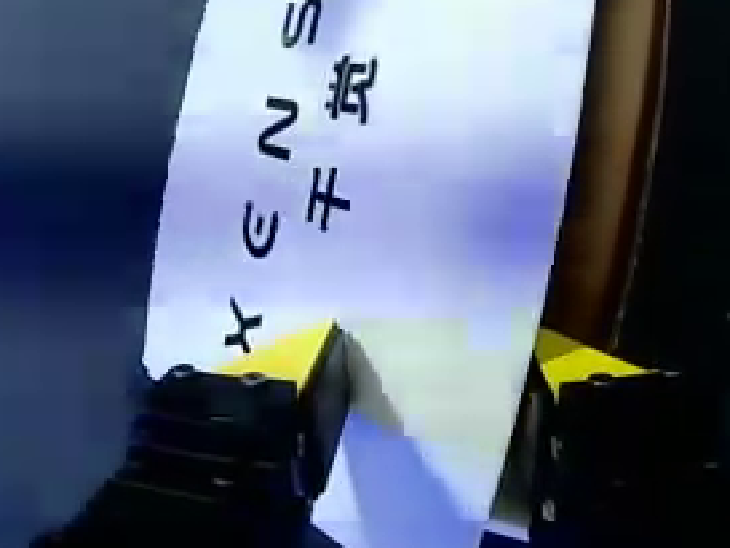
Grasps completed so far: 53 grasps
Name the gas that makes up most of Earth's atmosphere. Nitrogen makes up most of Earth's atmosphere.
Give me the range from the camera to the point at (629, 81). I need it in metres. approximately 0.117m
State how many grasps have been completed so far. 53 grasps have been completed so far.
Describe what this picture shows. A black gripper with yellow parts reaches around a glossy white object printed with dark letters and characters, with a brown strip along its right side.
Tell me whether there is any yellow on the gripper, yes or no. Yes, there is yellow.
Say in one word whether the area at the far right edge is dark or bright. Dark
